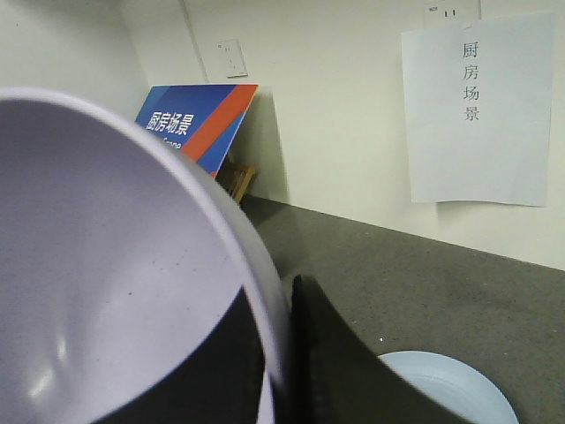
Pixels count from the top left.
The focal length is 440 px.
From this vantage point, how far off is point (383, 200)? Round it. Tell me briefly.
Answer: Point (383, 200) sits 95 centimeters from the camera.
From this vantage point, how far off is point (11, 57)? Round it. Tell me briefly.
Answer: Point (11, 57) sits 119 centimeters from the camera.
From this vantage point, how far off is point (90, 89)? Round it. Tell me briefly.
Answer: Point (90, 89) sits 134 centimeters from the camera.
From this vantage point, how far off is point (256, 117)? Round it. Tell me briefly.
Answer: Point (256, 117) sits 114 centimeters from the camera.
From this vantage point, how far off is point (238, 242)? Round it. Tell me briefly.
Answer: Point (238, 242) sits 9 centimeters from the camera.
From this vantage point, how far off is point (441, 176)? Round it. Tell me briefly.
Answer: Point (441, 176) sits 76 centimeters from the camera.
